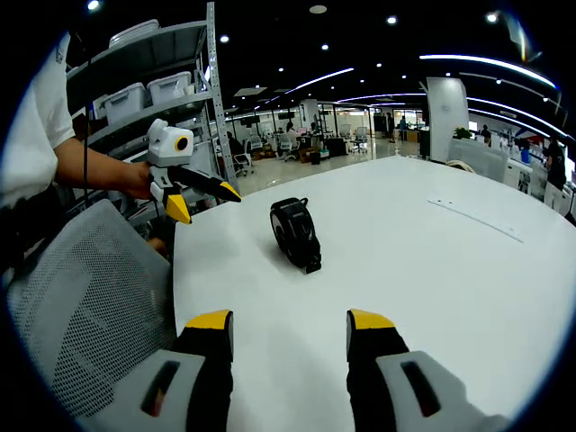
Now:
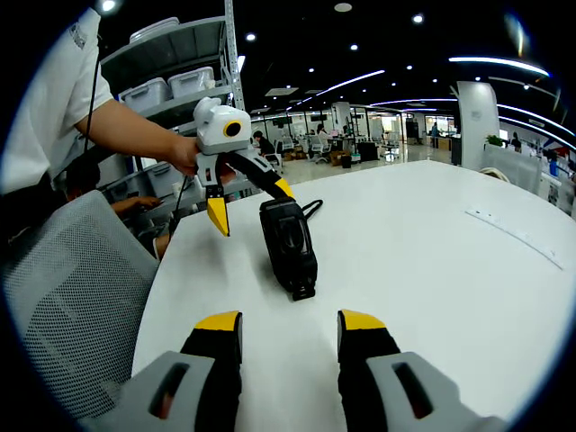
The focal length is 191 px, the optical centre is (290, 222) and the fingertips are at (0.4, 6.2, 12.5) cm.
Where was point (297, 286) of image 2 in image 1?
[308, 262]
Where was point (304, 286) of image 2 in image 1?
[313, 262]
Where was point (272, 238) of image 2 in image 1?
[288, 229]
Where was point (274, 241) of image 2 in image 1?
[290, 231]
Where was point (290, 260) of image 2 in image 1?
[302, 244]
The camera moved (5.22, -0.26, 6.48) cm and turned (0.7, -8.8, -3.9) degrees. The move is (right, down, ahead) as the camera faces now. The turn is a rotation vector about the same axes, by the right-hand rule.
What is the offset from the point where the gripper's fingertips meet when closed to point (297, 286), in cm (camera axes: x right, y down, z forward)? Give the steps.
Match in image 1: (308, 262)
Lens distortion: small
Corrected for the turn = (308, 262) rotated by (-0.7, 8.8, 3.9) degrees = (335, 268)
Parallax in x = 335 - 297 = 38 px
Pixels from centre = 335 - 290 = 45 px
Depth = (focal length * move right - pixels from centre * move ahead) / parallax = (191 * 5.22 - 45 * 6.48) / 38 = (997.02 - 291.6) / 38 = 705.42 / 38 = 18.6 cm
Right of the camera ≈ 0.7 cm
Down from the camera ≈ 6.5 cm
Offset = (right, down, depth) - fingertips = (0.7, 6.5, 18.6) - (0.4, 6.2, 12.5) = (0.3, 0.3, 6.1) cm
Between the fingers? no
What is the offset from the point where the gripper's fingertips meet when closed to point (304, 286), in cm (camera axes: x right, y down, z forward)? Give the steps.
Match in image 1: (313, 262)
Lens distortion: small
Corrected for the turn = (313, 262) rotated by (-0.7, 8.8, 3.9) degrees = (341, 268)
Parallax in x = 341 - 304 = 37 px
Pixels from centre = 341 - 290 = 51 px
Depth = (focal length * move right - pixels from centre * move ahead) / parallax = (191 * 5.22 - 51 * 6.48) / 37 = (997.02 - 330.48) / 37 = 666.54 / 37 = 18.0 cm
Right of the camera ≈ 1.3 cm
Down from the camera ≈ 6.3 cm
Offset = (right, down, depth) - fingertips = (1.3, 6.3, 18.0) - (0.4, 6.2, 12.5) = (0.9, 0.1, 5.5) cm
Between the fingers? no
